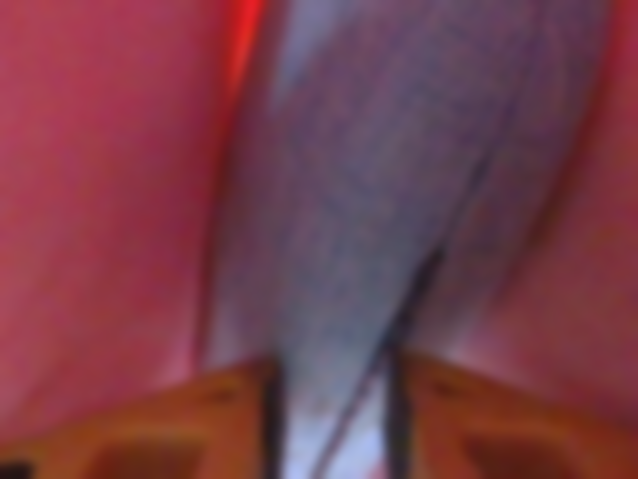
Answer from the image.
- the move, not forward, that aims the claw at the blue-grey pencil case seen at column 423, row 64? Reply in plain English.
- The offset is 0.9 centimeters right and 4.9 centimeters up.
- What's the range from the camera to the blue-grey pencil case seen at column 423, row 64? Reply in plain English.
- The depth is 6.9 centimeters.
